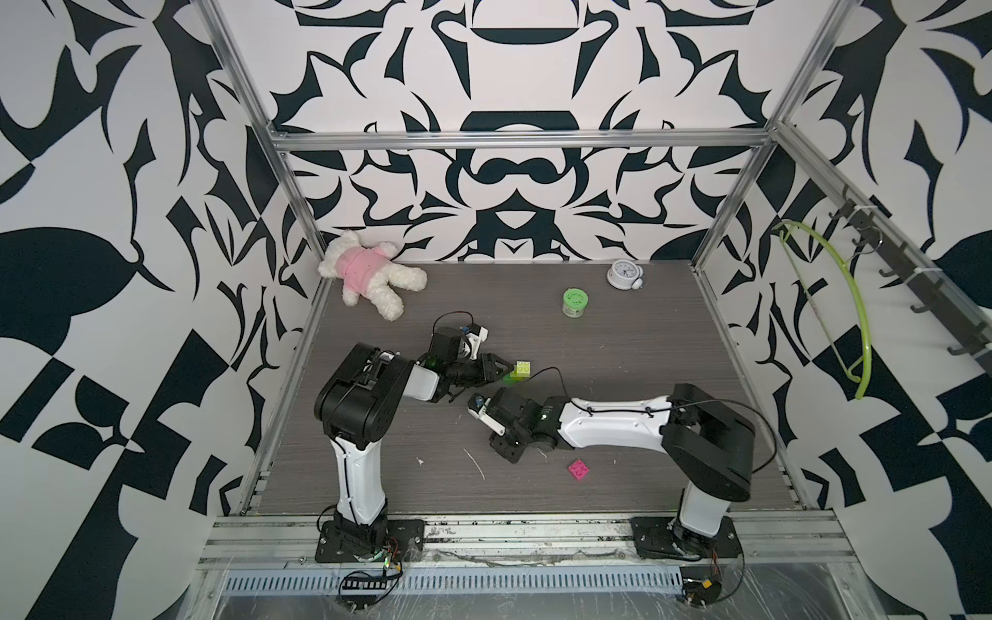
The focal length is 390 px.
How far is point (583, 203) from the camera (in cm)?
111.5
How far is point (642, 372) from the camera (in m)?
0.996
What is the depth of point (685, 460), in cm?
45.9
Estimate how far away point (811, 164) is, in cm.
80.3
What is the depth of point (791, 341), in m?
0.895
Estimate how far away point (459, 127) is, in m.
0.945
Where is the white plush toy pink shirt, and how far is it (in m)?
(363, 270), 1.080 m
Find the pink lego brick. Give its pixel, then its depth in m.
(578, 469), 0.821 m
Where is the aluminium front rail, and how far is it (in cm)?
(232, 542), 76.5 cm
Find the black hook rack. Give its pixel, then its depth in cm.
(862, 218), 69.5 cm
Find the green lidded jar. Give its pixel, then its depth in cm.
(575, 299), 108.0 cm
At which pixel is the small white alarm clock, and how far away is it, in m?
(625, 274), 1.156 m
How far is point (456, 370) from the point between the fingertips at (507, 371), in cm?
16.0
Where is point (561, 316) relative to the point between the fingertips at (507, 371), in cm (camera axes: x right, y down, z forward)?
15.6, -13.1, 14.2
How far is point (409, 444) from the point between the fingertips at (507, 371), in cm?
28.1
